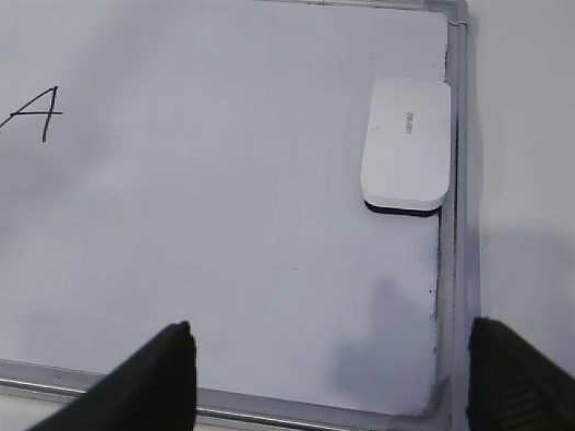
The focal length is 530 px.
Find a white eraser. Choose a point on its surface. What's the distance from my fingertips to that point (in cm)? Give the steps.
Where the fingertips would meet: at (330, 354), depth ≈ 12.1 cm
White eraser: at (406, 163), depth ≈ 37.4 cm
Ahead = object depth - fingertip depth = 37.4 - 12.1 = 25.3 cm
Right of the fingertips ≈ 5.1 cm
Down from the fingertips ≈ -8.1 cm
Total distance = √(ahead² + right² + down²) = √(25.3² + 5.1² + (-8.1)²) = 27.1 cm
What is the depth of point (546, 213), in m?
0.392
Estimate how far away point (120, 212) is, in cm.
39.1
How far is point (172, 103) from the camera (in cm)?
46.3
